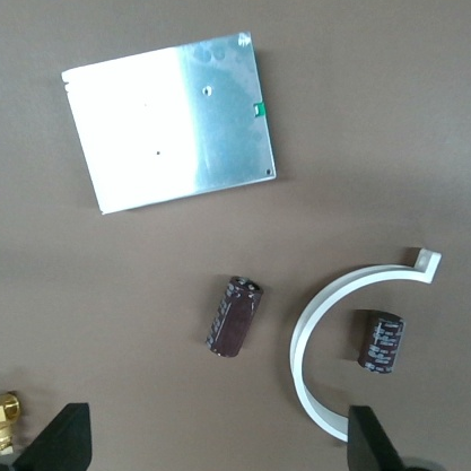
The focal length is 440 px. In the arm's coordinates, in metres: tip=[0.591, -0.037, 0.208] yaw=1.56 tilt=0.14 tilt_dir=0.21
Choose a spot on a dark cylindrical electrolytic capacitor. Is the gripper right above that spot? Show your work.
Dark cylindrical electrolytic capacitor: pixel (384, 326)
Going straight down, the gripper lands at: (226, 286)
Error right in the picture ≈ 0.128 m
Error up in the picture ≈ -0.036 m
Picture right, in the arm's axes = (cos(yaw), sin(yaw)) = (cos(1.56), sin(1.56)) = (0.011, 1.000)
Picture up, in the arm's axes = (-sin(yaw), cos(yaw)) = (-1.000, 0.011)
Move = error right × picture right + error up × picture up = 0.128 × (0.011, 1.000) + (-0.036) × (-1.000, 0.011) = (0.037, 0.128) m
New position = tip + move = (0.591, -0.037) + (0.037, 0.128) = (0.628, 0.091) m
Distance to move = √(0.037² + 0.128²) = 0.133 m
Lined up (within 0.02 m)? 0.133 ≥ 0.02, so no
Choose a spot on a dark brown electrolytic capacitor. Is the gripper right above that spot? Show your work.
Dark brown electrolytic capacitor: pixel (241, 298)
Going straight down, the gripper lands at: (226, 286)
Error right in the picture ≈ 0.012 m
Error up in the picture ≈ -0.009 m
Picture right, in the arm's axes = (cos(yaw), sin(yaw)) = (cos(1.56), sin(1.56)) = (0.011, 1.000)
Picture up, in the arm's axes = (-sin(yaw), cos(yaw)) = (-1.000, 0.011)
Move = error right × picture right + error up × picture up = 0.012 × (0.011, 1.000) + (-0.009) × (-1.000, 0.011) = (0.009, 0.012) m
New position = tip + move = (0.591, -0.037) + (0.009, 0.012) = (0.600, -0.025) m
Distance to move = √(0.009² + 0.012²) = 0.015 m
Lined up (within 0.02 m)? 0.015 < 0.02, so yes
